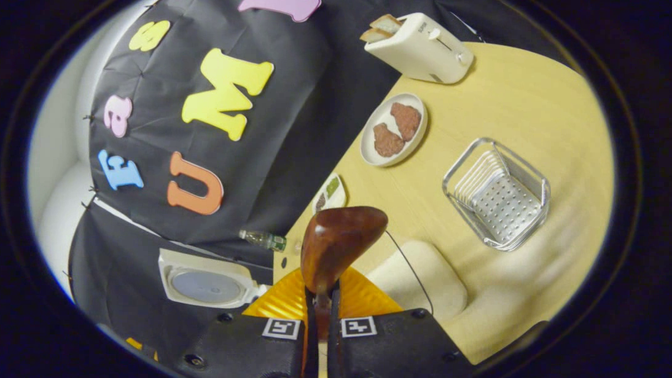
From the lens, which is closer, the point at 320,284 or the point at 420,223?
the point at 320,284

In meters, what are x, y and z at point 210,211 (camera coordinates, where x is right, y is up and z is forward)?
(-0.603, -0.126, 0.820)

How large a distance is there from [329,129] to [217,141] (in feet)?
1.53

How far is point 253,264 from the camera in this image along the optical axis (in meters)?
1.05

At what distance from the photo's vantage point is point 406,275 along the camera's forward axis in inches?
10.12

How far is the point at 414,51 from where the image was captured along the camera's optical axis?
0.24m

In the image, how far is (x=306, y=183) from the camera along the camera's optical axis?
83.5 centimetres

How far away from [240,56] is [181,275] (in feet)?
2.67

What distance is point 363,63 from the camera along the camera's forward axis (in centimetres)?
57.7

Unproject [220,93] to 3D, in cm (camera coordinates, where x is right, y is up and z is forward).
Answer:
(-43.3, 42.1, 58.1)

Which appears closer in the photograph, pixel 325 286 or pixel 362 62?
pixel 325 286

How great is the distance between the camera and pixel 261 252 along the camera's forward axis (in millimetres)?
1045

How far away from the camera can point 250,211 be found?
34.30 inches

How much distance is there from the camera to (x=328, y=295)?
10.2cm

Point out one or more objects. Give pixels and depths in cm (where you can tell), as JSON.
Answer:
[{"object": "small bottle", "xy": [262, 239], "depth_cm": 60.6}, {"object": "wire chopstick holder", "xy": [497, 194]}, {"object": "white cutting board", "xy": [425, 271], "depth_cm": 23.3}, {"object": "wooden spoon", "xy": [339, 243], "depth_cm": 7.9}, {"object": "toaster", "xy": [419, 47]}, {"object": "wooden table", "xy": [506, 102]}]

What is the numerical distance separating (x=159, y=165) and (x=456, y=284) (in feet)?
3.63

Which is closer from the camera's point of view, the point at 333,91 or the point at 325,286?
the point at 325,286

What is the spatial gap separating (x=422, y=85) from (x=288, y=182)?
0.66 m
